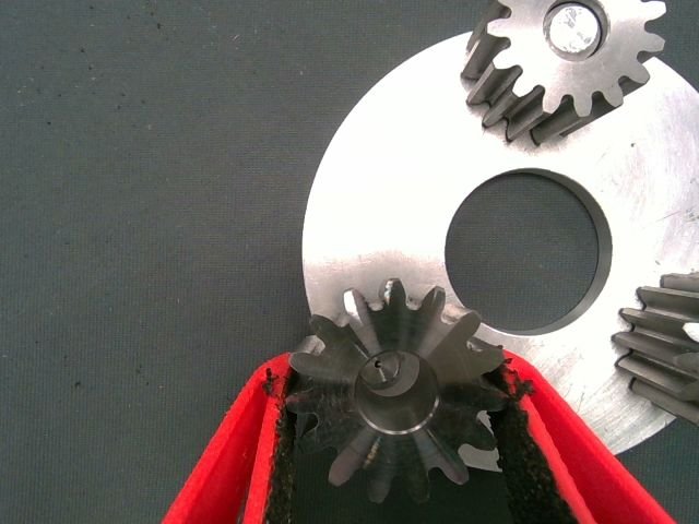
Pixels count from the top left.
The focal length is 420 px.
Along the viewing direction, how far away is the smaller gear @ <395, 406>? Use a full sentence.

From the lens, the smaller gear @ <395, 406> is about 83 millimetres away.

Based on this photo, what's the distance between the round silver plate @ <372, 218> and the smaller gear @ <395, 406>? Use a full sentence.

The actual distance between the round silver plate @ <372, 218> and the smaller gear @ <395, 406> is close to 58 millimetres.

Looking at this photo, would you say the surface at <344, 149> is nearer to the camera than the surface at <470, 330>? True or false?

False.

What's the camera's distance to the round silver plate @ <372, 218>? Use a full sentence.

As far as I can tell, the round silver plate @ <372, 218> is 125 millimetres from the camera.

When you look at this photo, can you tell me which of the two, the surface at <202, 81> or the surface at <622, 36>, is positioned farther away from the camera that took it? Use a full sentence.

Of the surface at <202, 81> and the surface at <622, 36>, the one with the larger depth is the surface at <202, 81>.

